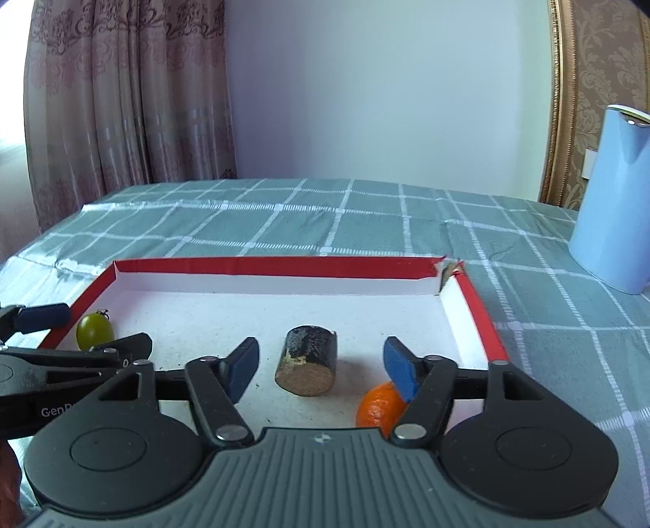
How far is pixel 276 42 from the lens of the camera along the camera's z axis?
0.919 metres

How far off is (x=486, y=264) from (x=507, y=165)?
742 mm

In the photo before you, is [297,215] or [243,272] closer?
[243,272]

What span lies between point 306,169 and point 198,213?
80.0 centimetres

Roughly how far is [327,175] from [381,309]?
983 millimetres

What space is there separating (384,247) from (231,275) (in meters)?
0.171

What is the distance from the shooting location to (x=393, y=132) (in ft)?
3.092

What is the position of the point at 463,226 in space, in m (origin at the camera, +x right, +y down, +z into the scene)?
(0.194, -0.061, 0.383)

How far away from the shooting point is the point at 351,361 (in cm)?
19.8

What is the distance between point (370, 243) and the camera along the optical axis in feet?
1.131

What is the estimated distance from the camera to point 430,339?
210 millimetres

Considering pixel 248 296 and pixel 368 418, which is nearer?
pixel 368 418

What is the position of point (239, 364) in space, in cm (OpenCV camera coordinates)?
(-2.9, 3.3, 10.0)

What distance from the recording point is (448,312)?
0.230 metres

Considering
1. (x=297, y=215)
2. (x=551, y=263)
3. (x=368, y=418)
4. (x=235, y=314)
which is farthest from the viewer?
(x=297, y=215)

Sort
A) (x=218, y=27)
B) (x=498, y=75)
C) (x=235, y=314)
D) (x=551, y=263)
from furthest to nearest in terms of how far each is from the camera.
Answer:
(x=218, y=27)
(x=498, y=75)
(x=551, y=263)
(x=235, y=314)

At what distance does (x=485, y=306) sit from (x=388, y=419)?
0.173 meters

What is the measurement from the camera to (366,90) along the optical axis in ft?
2.965

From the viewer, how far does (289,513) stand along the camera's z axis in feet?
0.119

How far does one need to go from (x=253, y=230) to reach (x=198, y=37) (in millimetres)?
1104

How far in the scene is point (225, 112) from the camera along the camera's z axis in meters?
1.154

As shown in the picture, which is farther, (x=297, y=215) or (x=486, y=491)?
(x=297, y=215)

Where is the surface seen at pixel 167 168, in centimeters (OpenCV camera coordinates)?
(-55.4, -36.9, 94.6)
